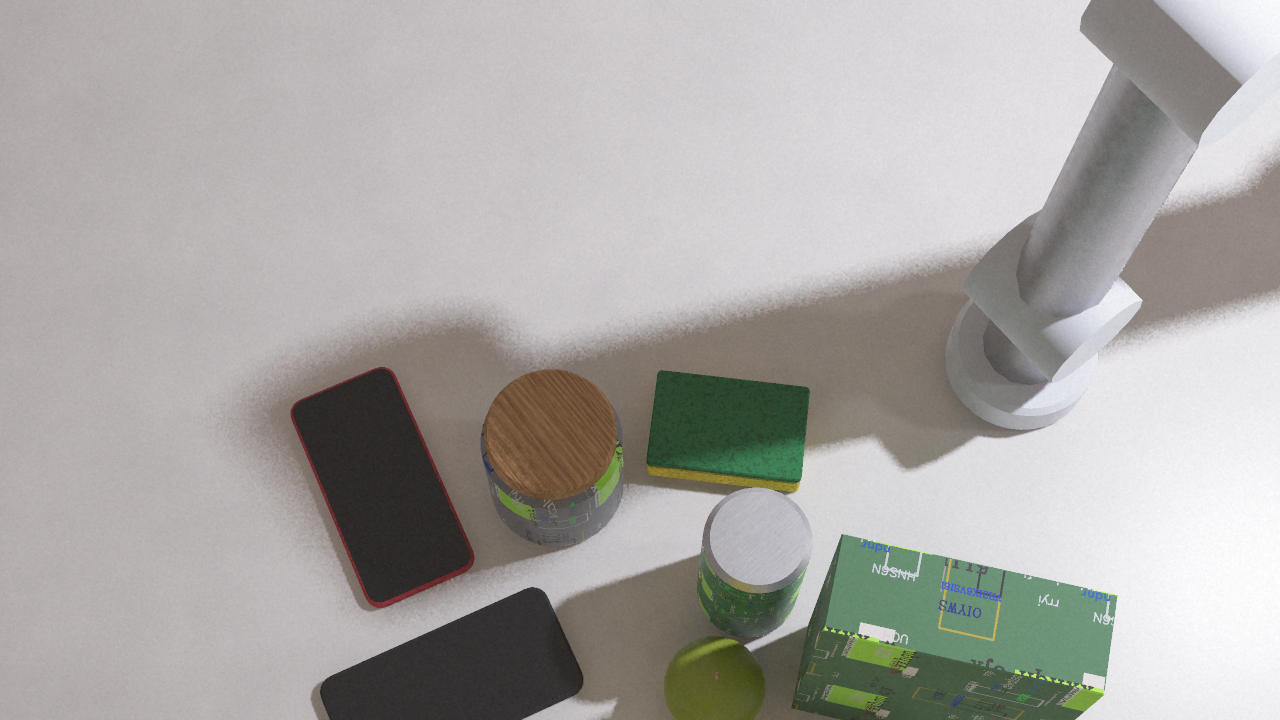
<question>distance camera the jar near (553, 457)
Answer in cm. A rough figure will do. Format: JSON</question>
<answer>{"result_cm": 112}</answer>
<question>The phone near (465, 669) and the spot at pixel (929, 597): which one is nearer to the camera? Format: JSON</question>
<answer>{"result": "spot at pixel (929, 597)"}</answer>
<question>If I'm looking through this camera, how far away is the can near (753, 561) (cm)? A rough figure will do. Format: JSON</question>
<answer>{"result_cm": 109}</answer>
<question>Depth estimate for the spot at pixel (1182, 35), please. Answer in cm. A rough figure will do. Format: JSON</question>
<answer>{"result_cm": 85}</answer>
